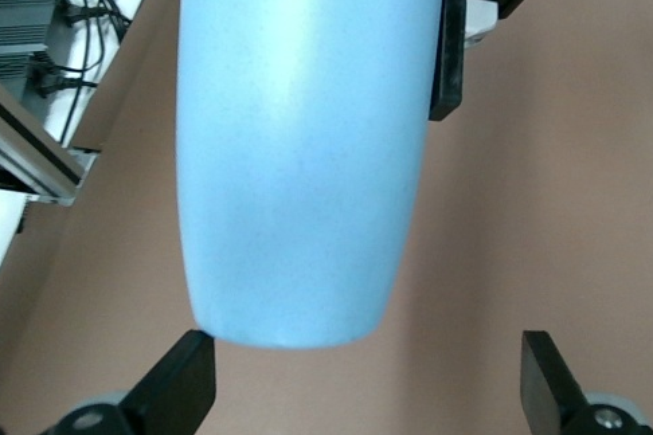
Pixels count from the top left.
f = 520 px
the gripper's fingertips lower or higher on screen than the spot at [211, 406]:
Higher
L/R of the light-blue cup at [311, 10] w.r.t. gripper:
Left
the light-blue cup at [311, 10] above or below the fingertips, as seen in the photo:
Above
